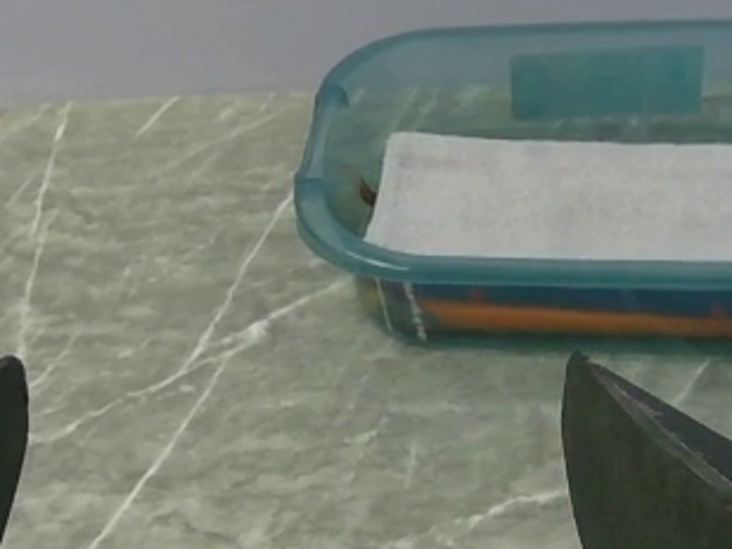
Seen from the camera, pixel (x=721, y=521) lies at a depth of 0.090 m.
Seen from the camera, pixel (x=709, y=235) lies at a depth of 0.519 m.
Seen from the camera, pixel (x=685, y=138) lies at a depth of 0.623 m.
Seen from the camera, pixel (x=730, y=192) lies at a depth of 0.543 m.
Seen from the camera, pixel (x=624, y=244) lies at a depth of 0.518 m.
